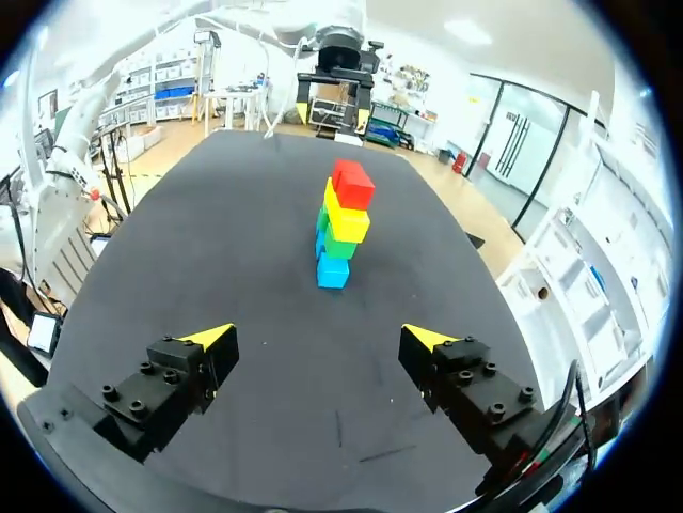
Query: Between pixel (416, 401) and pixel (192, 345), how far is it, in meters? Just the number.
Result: 0.216
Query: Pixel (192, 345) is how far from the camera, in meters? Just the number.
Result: 0.069
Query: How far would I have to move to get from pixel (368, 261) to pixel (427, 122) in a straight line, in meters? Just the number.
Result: 4.791
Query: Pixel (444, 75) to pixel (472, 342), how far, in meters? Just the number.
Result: 5.221
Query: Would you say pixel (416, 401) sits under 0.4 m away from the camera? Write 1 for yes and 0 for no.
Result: 1
